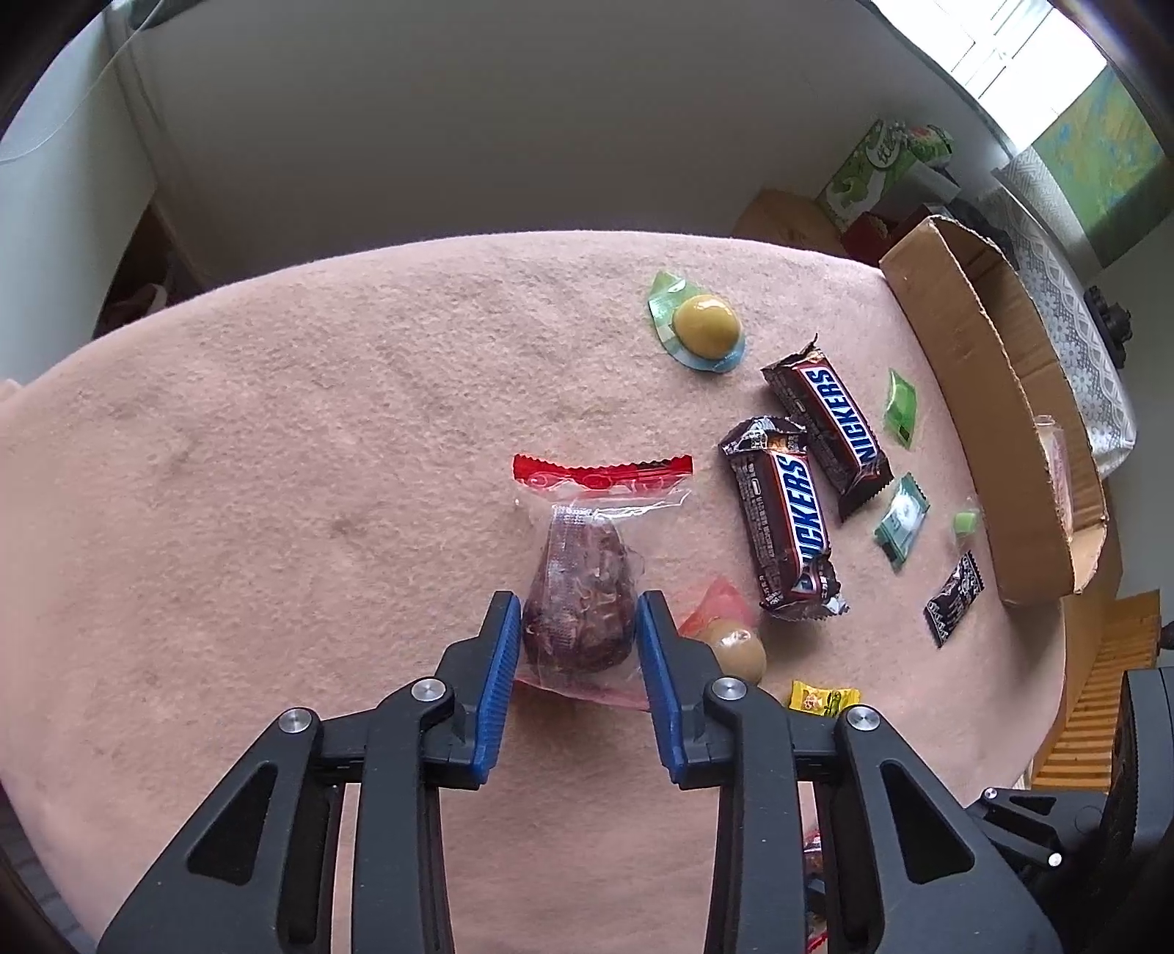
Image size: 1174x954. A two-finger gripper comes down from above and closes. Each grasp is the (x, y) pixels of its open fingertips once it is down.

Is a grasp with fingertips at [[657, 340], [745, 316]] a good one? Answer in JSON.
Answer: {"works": true}

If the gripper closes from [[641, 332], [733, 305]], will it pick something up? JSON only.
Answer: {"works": true}

